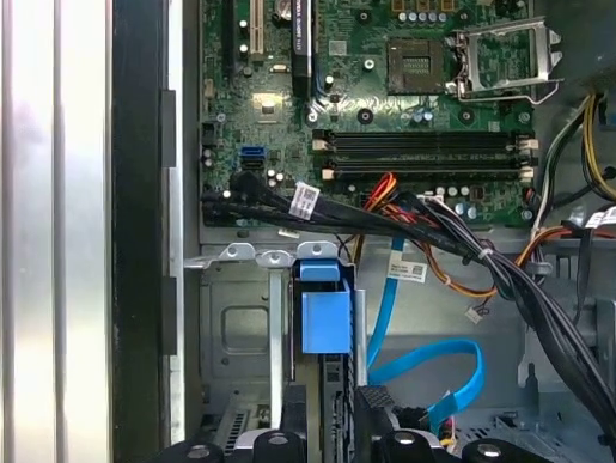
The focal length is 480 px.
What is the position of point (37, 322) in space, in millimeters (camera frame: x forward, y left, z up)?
(359, 207, -70)

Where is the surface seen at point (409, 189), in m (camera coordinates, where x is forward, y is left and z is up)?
(0.343, -0.073, 0.030)

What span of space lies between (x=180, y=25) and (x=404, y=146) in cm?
19.3

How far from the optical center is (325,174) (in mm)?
325

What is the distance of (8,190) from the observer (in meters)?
0.359

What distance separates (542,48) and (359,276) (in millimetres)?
207

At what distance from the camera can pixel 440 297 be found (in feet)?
1.193

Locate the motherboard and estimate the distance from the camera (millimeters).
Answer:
[401,77], 348 millimeters

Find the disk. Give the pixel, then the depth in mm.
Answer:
(323,318), 205 mm

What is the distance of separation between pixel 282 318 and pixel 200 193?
0.159 meters

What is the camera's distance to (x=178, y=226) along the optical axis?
0.193 metres

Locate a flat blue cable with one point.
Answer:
[475, 377]

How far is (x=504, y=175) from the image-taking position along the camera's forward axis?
13.44 inches

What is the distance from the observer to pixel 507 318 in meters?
0.365

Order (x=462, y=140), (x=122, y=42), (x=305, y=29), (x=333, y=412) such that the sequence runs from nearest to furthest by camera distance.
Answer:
(x=122, y=42) → (x=333, y=412) → (x=305, y=29) → (x=462, y=140)

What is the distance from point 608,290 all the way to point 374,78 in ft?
0.676

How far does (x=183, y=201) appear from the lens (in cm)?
19.4

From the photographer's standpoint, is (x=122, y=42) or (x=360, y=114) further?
(x=360, y=114)

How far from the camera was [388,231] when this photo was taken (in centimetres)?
28.4

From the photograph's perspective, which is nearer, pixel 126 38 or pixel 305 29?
pixel 126 38
